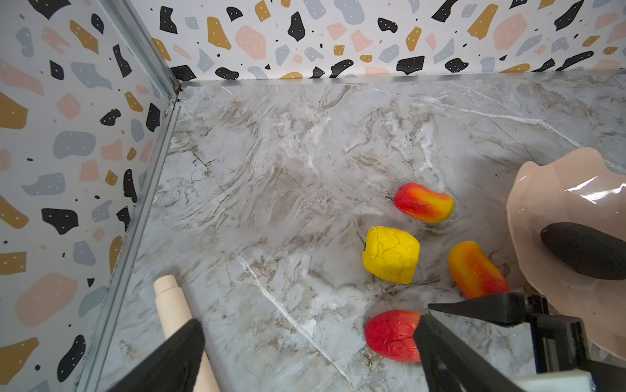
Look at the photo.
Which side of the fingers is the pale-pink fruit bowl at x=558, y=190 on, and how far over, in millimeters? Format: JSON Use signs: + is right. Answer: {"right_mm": 366}
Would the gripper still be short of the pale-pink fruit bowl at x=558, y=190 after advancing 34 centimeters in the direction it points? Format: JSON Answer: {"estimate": false}
